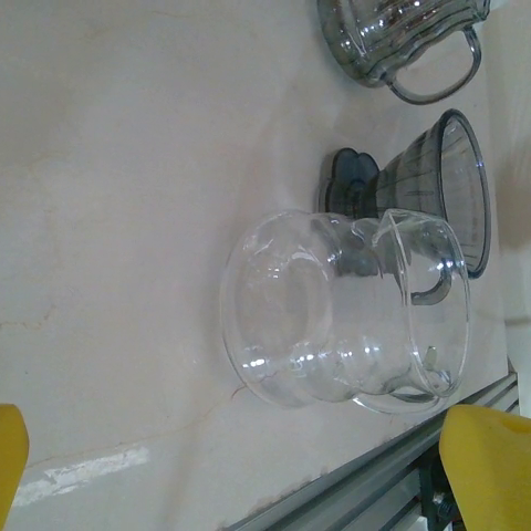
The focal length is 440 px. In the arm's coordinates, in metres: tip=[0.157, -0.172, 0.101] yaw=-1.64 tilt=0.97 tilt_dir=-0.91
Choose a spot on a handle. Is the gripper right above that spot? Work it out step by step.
Handle: at (412, 99)
Where the gripper would land: (45, 386)
Offset right in the image ~ 0.277 m
Offset up in the image ~ 0.203 m
Image right, in the arm's axes = (cos(yaw), sin(yaw)) = (cos(-1.64), sin(-1.64)) = (-0.069, -0.998)
Image up, in the arm's axes = (-sin(yaw), cos(yaw)) = (0.998, -0.069)
Move = offset right * image right + offset up * image up = 0.277 * (-0.069, -0.998) + 0.203 * (0.998, -0.069) = (0.183, -0.290) m
Goal = tip + move = (0.157, -0.172) + (0.183, -0.290) = (0.340, -0.462) m
Length of the move = sqrt(0.183**2 + (-0.290)**2) = 0.343 m
Lined up (within 0.02 m)? 0.343 >= 0.02, so no
